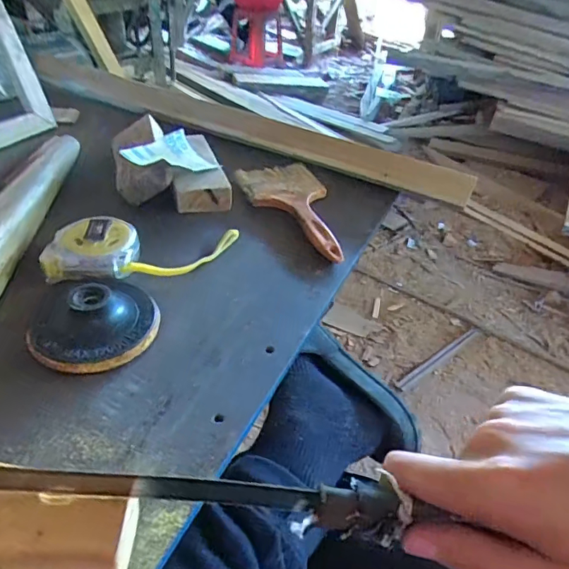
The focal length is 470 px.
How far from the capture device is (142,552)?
241 mm

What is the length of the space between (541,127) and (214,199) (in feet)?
6.58

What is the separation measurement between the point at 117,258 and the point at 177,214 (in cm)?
10.6

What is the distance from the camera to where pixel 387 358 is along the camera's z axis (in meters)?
1.39

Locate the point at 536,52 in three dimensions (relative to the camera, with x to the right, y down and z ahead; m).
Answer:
(1.041, -0.959, 1.935)

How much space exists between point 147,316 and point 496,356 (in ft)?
4.28

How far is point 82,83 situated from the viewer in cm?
72.4

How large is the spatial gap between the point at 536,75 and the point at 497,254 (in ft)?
2.66

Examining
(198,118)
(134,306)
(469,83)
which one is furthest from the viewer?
(469,83)

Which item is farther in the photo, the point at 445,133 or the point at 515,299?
the point at 445,133

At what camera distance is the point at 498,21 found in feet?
6.48

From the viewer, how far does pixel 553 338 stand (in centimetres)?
148.4

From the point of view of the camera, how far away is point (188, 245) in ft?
1.47

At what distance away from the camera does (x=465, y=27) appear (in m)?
2.06

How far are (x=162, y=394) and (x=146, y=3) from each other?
2.18m

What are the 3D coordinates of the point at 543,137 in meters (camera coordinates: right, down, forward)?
(1.124, -0.638, 2.028)

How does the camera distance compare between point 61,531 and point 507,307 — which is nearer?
point 61,531

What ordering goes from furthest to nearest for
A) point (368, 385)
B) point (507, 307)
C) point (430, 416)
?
point (507, 307) → point (430, 416) → point (368, 385)

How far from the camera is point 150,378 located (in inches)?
12.73

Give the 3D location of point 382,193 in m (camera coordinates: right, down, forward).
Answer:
(0.116, -0.107, 0.553)

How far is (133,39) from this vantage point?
209.8 centimetres

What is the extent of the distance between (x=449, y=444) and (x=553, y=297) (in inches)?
30.59

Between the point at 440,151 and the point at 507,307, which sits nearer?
the point at 507,307
